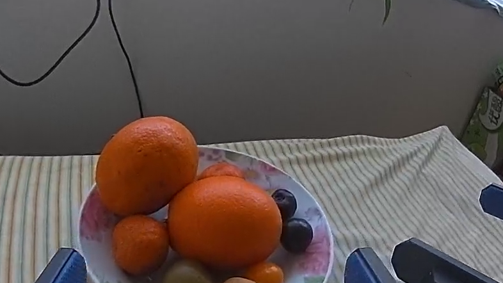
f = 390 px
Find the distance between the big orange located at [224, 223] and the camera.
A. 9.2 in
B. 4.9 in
A
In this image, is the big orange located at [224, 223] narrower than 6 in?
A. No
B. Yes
B
